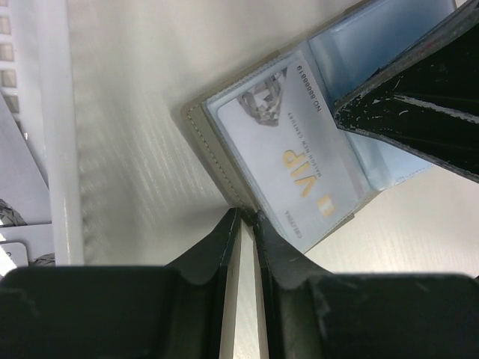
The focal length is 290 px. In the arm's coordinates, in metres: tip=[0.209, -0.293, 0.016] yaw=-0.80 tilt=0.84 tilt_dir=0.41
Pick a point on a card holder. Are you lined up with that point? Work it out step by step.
Card holder: pixel (273, 146)
Going straight down, the gripper lands at: (244, 217)
Offset right in the image ≈ 0.014 m
Offset up in the image ≈ 0.036 m
Image right, in the arm's axes = (cos(yaw), sin(yaw)) = (cos(-0.80), sin(-0.80)) = (0.697, -0.717)
Image up, in the arm's axes = (-sin(yaw), cos(yaw)) = (0.717, 0.697)
Move = offset right * image right + offset up * image up = 0.014 * (0.697, -0.717) + 0.036 * (0.717, 0.697) = (0.036, 0.015) m
Goal = tip + move = (0.209, -0.293) + (0.036, 0.015) = (0.245, -0.278) m
Length of the move = sqrt(0.036^2 + 0.015^2) = 0.039 m
Lined up (within 0.02 m)? 0.039 >= 0.02, so no
